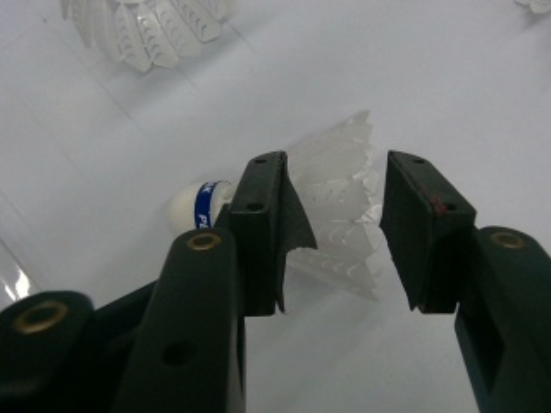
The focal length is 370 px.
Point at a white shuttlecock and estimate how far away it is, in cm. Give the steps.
Position in the image: (150, 31)
Endpoints: (80, 36), (219, 36)
Size in pixels = 219 − 80 = 139 px
Actual size ≈ 6.1 cm
Distance = focal length × actual size ÷ size in pixels = 370 × 6.1 ÷ 139 = 16.2 cm
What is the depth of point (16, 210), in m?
0.149
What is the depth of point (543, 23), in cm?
17.5
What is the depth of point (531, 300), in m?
0.061
